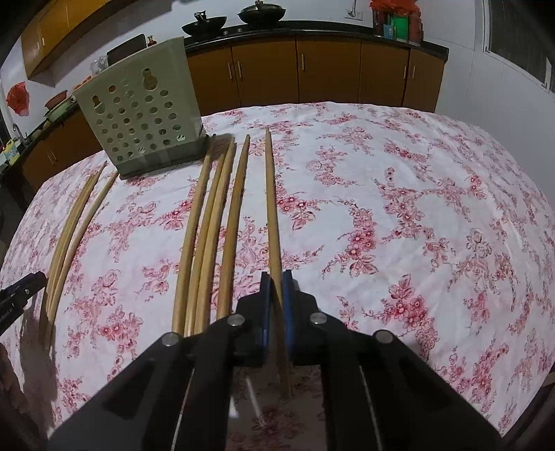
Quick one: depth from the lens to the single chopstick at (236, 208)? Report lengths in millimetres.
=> 170
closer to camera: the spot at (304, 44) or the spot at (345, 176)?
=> spot at (345, 176)
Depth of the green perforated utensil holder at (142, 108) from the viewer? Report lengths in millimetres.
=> 161
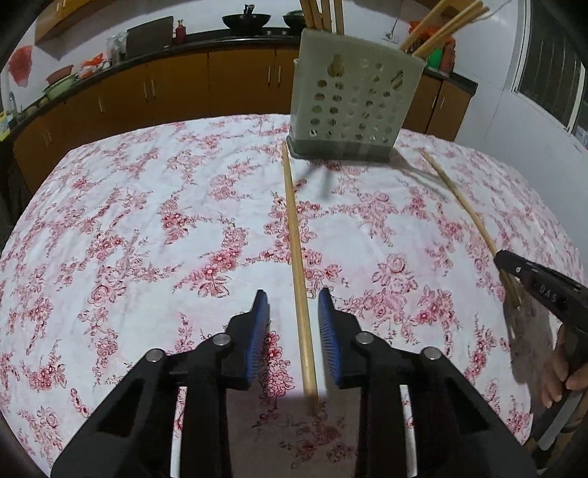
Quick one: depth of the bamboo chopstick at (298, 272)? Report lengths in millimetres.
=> 148
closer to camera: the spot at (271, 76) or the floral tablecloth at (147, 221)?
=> floral tablecloth at (147, 221)
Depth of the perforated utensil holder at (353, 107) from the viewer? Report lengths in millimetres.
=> 198
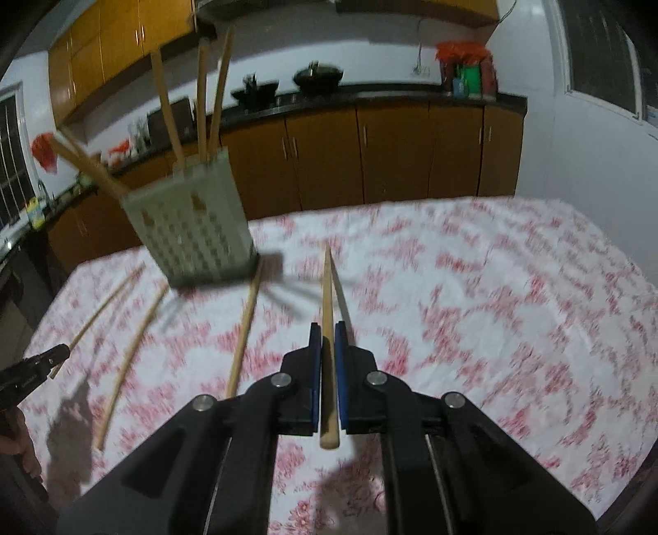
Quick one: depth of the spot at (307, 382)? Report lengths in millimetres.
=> 75
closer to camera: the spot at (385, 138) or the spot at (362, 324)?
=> spot at (362, 324)
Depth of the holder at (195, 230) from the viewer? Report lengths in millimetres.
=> 243
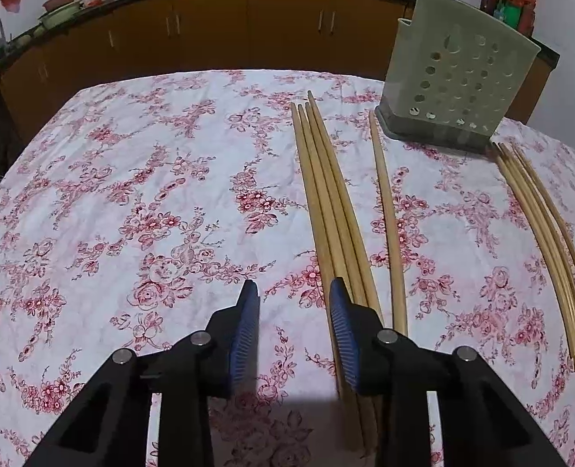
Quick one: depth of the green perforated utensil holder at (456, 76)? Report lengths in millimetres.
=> 162
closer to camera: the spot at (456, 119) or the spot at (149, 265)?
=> spot at (149, 265)
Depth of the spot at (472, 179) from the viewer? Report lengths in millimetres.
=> 200
